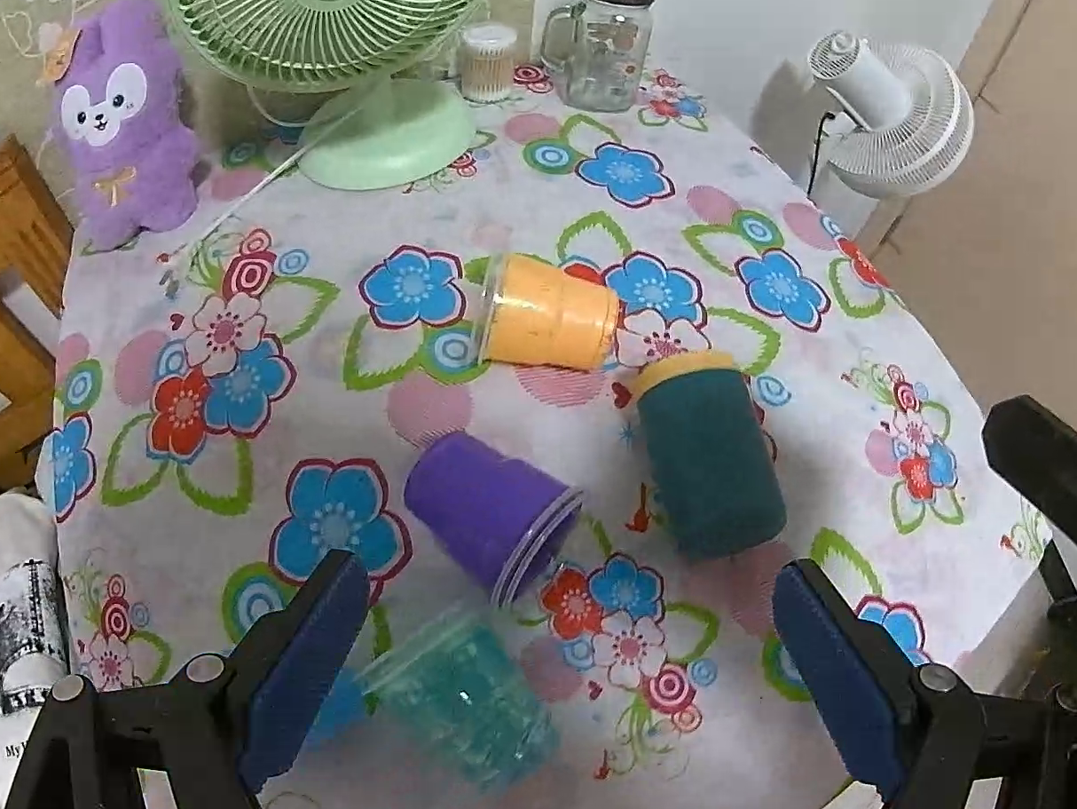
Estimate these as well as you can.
* **the purple cup at (495,513) or the orange cup at (544,313) farther away:** The orange cup
* **the purple cup at (495,513)_width:** 5.8 cm
* **the orange cup at (544,313) measured width:** 7.7 cm
* **Euclidean the white fan at (904,96)–the orange cup at (544,313):** 72.4 cm
* **the white fan at (904,96) camera depth:** 60.2 cm
